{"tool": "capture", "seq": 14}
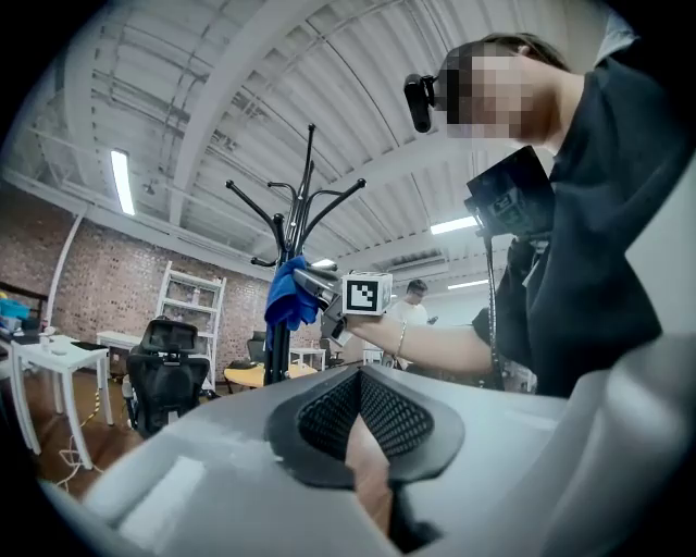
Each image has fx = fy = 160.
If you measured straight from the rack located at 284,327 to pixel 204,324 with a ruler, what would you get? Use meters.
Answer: 3.52 m
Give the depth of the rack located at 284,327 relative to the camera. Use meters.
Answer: 0.32 m
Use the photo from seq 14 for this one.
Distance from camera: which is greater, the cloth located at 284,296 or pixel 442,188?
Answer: pixel 442,188
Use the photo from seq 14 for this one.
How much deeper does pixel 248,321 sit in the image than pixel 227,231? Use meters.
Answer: 0.45 m
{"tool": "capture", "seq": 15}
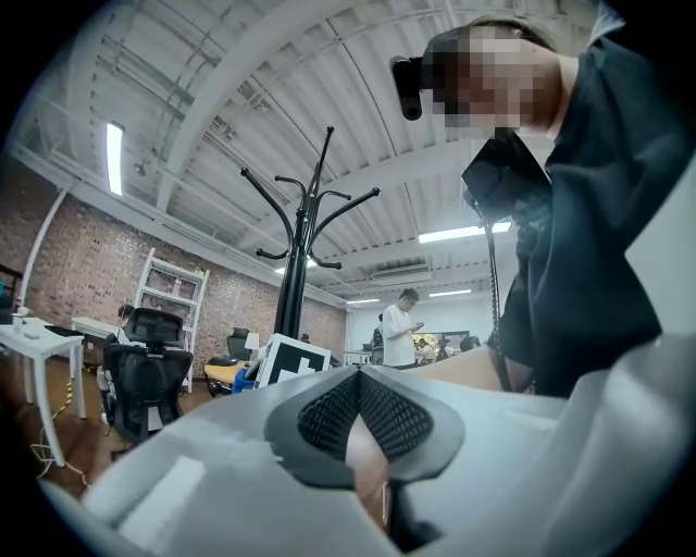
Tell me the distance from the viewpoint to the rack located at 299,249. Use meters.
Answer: 0.37 m
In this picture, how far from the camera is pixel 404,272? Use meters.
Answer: 3.85 m
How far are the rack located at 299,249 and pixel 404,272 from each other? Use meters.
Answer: 3.73 m
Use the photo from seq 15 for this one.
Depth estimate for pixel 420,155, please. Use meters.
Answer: 1.39 m
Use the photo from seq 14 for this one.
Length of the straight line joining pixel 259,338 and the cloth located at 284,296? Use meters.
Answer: 2.92 m
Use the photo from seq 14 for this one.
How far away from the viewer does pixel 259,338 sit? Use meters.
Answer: 2.60 m
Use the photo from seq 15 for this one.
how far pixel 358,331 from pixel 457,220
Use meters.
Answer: 4.20 m
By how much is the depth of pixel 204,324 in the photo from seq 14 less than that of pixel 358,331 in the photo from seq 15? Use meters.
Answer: 2.77 m
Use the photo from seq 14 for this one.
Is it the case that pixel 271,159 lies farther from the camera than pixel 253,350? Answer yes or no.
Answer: no
